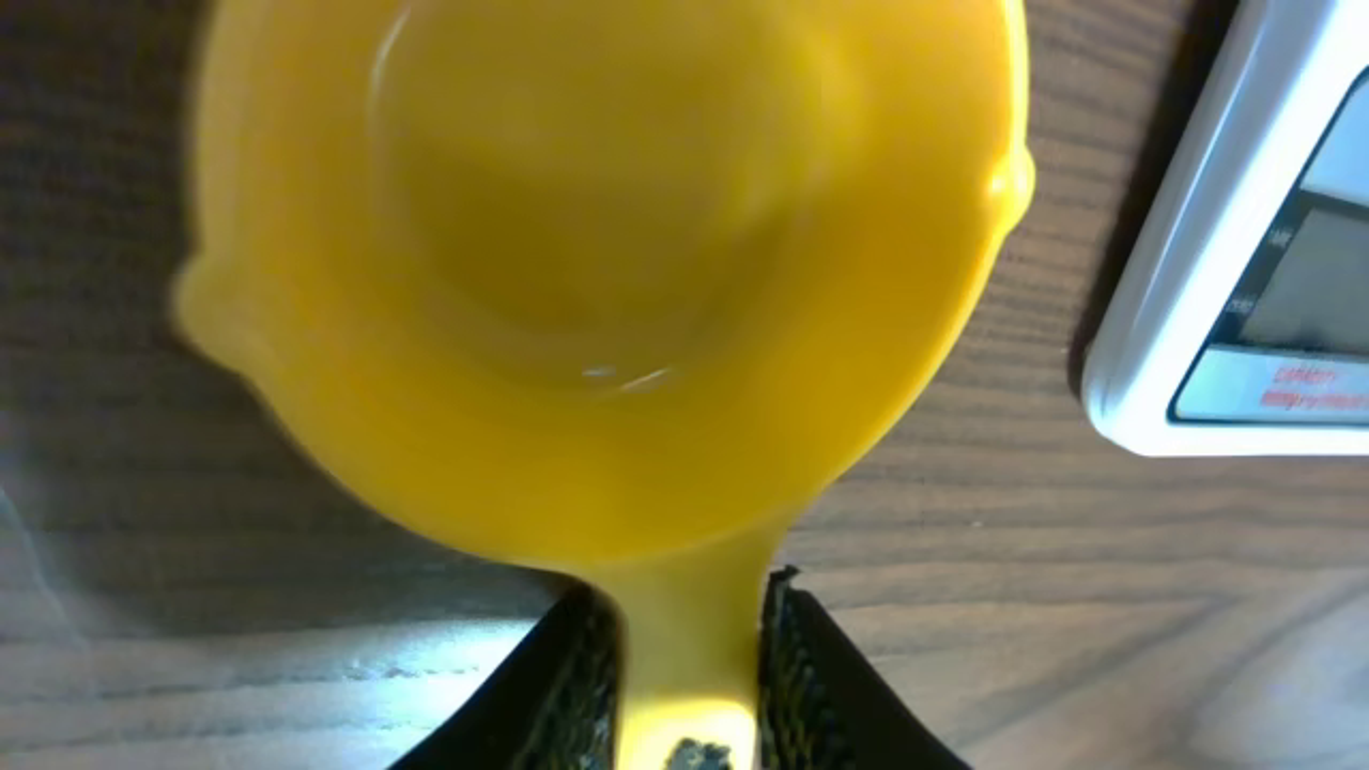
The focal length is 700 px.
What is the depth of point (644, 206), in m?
0.082
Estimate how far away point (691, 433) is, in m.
0.086
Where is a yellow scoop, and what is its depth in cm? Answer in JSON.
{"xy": [606, 225], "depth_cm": 8.1}
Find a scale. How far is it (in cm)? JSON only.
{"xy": [1228, 353], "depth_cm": 10.8}
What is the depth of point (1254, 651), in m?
0.188
